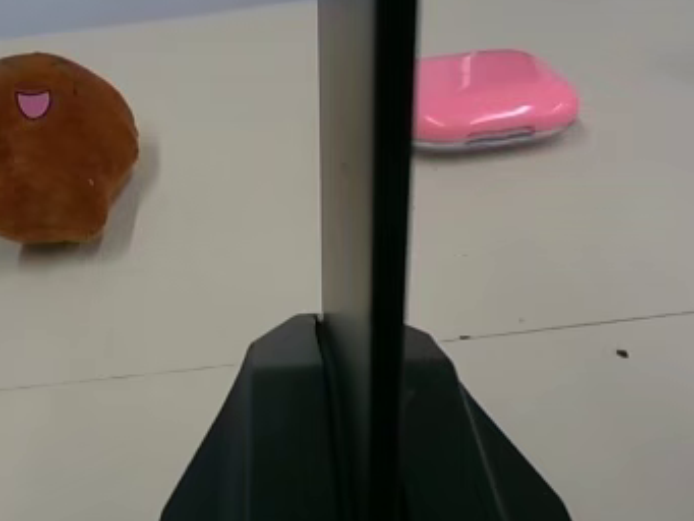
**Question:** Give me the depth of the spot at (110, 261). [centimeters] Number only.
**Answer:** 29

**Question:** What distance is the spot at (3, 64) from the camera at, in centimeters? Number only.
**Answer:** 32

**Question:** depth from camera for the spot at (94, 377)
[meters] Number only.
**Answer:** 0.23

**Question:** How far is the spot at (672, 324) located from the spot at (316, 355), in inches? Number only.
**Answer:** 7

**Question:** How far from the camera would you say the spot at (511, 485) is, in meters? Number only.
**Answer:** 0.07

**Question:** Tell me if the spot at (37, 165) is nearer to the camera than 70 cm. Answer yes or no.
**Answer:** Yes

